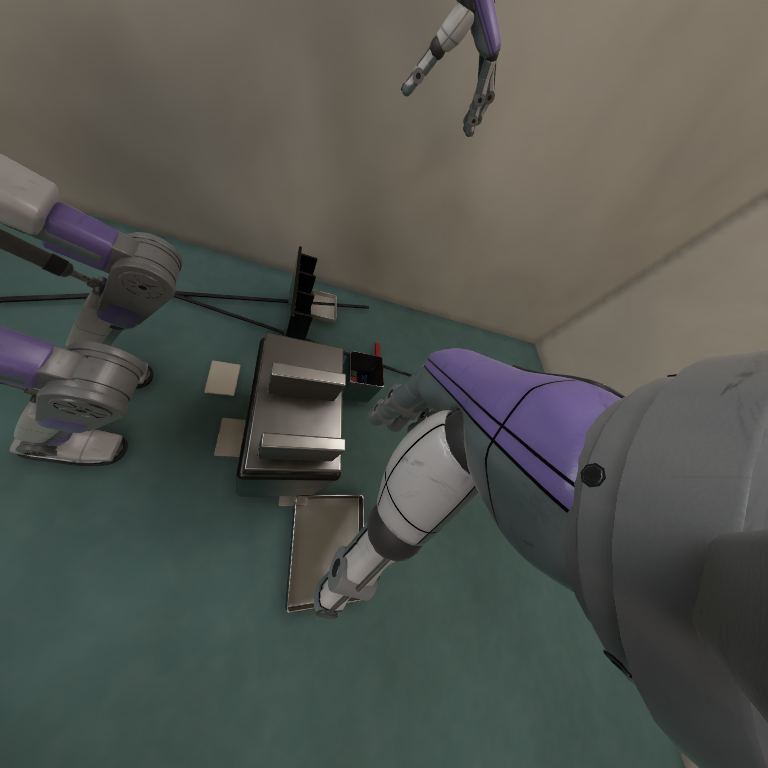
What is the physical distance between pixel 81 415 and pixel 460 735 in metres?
1.110

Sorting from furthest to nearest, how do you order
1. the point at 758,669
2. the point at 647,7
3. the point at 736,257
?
the point at 736,257 > the point at 647,7 > the point at 758,669

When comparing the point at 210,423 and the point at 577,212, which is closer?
the point at 210,423

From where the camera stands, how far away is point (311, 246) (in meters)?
1.059

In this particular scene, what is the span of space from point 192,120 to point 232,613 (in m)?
1.211

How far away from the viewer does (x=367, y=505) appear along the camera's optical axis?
884 millimetres

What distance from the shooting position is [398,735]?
0.678 metres

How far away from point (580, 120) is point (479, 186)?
0.911 feet

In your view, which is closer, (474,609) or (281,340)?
(281,340)

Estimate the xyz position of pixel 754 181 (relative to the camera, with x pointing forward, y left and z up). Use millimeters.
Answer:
(933, -1223, 668)

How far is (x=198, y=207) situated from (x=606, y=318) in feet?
5.796

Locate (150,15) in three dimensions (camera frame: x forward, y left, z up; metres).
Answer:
(0.575, 0.475, 0.750)

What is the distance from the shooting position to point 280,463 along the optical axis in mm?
523

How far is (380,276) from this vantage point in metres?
1.203

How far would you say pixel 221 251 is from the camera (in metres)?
1.058

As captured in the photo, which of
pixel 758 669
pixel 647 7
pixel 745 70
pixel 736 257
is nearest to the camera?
pixel 758 669

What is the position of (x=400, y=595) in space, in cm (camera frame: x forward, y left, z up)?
(81.2, -4.7, -60.8)

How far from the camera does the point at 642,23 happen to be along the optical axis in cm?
61.9

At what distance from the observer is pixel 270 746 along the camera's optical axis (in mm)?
587

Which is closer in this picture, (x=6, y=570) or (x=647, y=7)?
(x=6, y=570)

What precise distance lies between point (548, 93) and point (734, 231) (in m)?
0.935

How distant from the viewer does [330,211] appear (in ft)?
3.107

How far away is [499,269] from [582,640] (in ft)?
4.658
